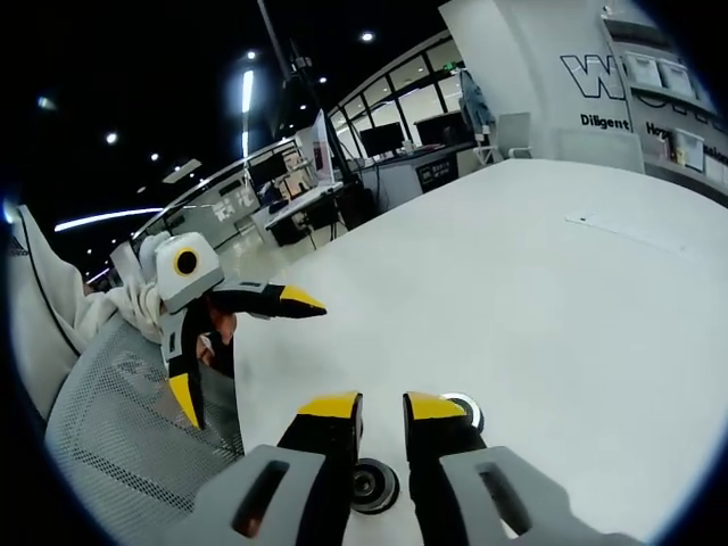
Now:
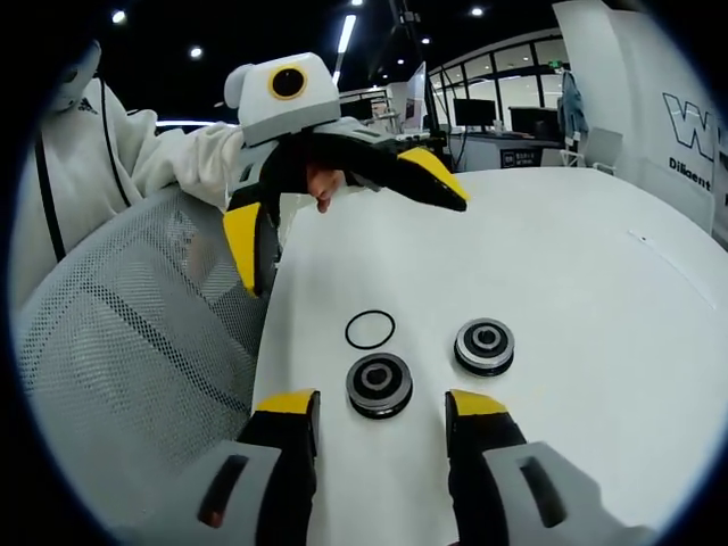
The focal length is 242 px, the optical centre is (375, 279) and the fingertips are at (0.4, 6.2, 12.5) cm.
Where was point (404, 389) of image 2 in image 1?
[389, 488]
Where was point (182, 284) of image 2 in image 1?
[153, 423]
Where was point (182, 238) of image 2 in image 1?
[140, 372]
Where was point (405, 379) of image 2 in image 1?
[388, 479]
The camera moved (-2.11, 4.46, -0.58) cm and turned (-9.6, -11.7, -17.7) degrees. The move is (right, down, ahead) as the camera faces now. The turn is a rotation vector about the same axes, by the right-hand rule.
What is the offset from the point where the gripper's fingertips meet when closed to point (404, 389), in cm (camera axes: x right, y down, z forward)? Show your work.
In image 1: (389, 488)
Lens distortion: too large to triangulate
Depth by eye ≈ 13.3 cm
Right of the camera ≈ 1.7 cm
Down from the camera ≈ 6.6 cm
From the fingertips = (right, down, depth) - fingertips = (1.7, 6.6, 13.3) - (0.4, 6.2, 12.5) = (1.3, 0.4, 0.8) cm
Between the fingers? maybe
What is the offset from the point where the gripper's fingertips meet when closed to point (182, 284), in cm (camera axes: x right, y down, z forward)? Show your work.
In image 1: (153, 423)
Lens distortion: too large to triangulate
Depth by eye ≈ 18.5 cm
Right of the camera ≈ -19.4 cm
Down from the camera ≈ 0.5 cm
From the fingertips = (right, down, depth) - fingertips = (-19.4, 0.5, 18.5) - (0.4, 6.2, 12.5) = (-19.8, -5.7, 6.0) cm
Between the fingers? no
